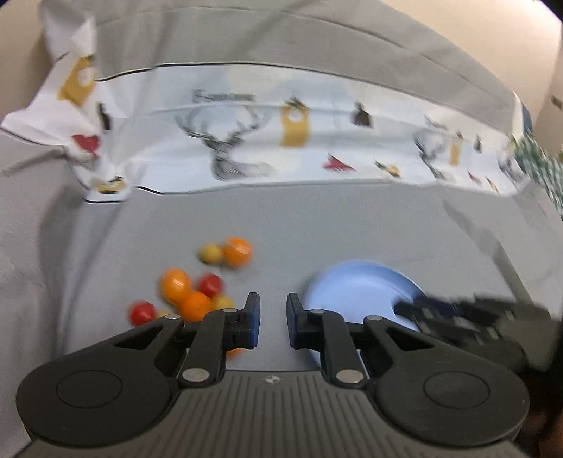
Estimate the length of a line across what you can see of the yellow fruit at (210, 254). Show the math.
True size ≈ 3.4 cm
Opposite edges: (197, 254), (223, 254)
Apparent size = 223 - 197 = 26 px
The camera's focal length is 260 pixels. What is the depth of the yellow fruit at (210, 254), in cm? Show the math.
Distance from the camera = focal length * true size / apparent size = 260 * 3.4 / 26 = 34.0 cm
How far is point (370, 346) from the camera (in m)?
0.084
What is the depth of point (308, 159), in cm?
55.9
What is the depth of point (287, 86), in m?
0.494
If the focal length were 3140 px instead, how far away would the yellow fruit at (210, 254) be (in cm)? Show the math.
Distance from the camera = focal length * true size / apparent size = 3140 * 3.4 / 26 = 410.6 cm
